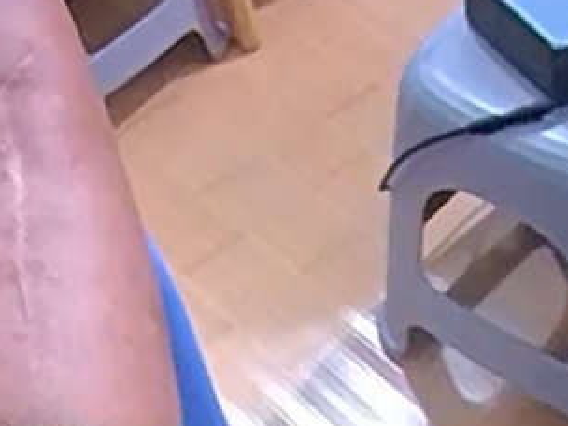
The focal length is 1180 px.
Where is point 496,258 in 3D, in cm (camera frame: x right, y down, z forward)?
(21.2, 4.6, 117.1)

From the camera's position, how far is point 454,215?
1.18 metres

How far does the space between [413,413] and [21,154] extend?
32.78 inches

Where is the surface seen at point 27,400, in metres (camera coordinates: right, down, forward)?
(-0.045, 0.033, 0.213)

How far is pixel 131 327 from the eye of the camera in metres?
0.23

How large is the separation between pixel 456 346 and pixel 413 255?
0.09 meters

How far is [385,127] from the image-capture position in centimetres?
139.4

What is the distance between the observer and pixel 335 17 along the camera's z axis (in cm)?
158.5

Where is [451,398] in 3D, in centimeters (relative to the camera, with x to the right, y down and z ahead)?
(14.8, 16.5, 104.0)

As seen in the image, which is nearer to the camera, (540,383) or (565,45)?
(565,45)

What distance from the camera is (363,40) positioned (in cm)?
153.9

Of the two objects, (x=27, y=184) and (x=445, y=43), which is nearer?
(x=27, y=184)

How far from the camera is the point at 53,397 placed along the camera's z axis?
0.704 feet

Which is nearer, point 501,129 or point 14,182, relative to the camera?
point 14,182

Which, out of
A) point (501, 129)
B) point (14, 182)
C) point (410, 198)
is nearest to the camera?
point (14, 182)

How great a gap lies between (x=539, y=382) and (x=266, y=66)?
69.8 cm

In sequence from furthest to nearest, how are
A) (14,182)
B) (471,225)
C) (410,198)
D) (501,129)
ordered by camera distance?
(471,225) → (410,198) → (501,129) → (14,182)

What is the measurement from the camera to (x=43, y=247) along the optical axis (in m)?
0.24

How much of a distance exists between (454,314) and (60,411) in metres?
0.80

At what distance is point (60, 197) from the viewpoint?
249 millimetres

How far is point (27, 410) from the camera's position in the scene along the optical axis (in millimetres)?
211

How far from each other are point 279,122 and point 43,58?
1.18 meters

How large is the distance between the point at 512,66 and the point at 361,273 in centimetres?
34.8
